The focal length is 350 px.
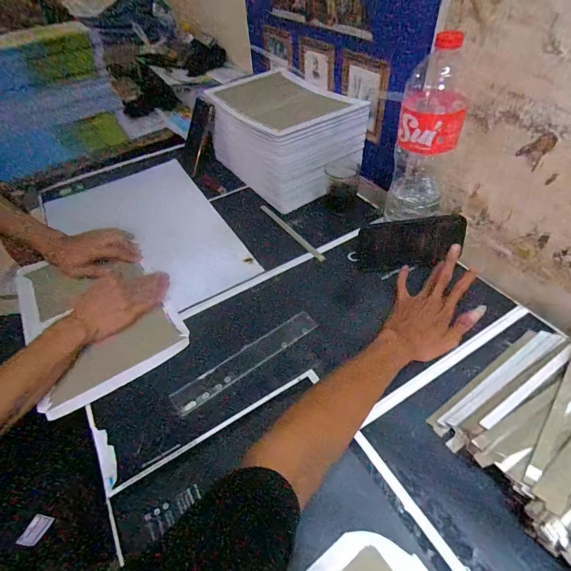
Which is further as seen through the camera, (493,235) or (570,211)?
(493,235)

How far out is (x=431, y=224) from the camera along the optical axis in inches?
23.10

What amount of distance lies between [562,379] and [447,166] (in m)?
0.366

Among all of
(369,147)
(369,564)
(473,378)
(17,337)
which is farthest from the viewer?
(369,147)

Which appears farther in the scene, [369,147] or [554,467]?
[369,147]

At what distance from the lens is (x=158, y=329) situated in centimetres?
59.3

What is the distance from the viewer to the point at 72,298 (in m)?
0.572

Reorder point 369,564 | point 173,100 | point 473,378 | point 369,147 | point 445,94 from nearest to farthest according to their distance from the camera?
point 369,564
point 473,378
point 445,94
point 369,147
point 173,100

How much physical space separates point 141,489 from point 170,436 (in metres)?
0.063

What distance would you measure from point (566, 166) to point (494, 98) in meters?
0.134

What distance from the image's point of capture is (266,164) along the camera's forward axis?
0.692m

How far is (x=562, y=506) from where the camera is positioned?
12.75 inches

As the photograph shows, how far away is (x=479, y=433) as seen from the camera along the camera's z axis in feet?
1.264

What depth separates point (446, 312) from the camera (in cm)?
49.3

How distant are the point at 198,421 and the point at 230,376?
0.070m

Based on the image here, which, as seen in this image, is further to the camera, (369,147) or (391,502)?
(369,147)

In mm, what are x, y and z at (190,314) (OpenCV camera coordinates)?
(-150, 46, 559)

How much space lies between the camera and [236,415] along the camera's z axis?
1.471 feet

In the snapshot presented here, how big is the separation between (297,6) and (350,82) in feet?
0.649

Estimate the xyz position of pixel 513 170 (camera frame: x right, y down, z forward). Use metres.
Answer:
(0.337, -0.170, 0.522)

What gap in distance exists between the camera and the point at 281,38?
81.0cm

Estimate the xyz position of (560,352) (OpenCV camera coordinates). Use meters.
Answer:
(0.345, 0.084, 0.443)

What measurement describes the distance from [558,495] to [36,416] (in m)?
0.582
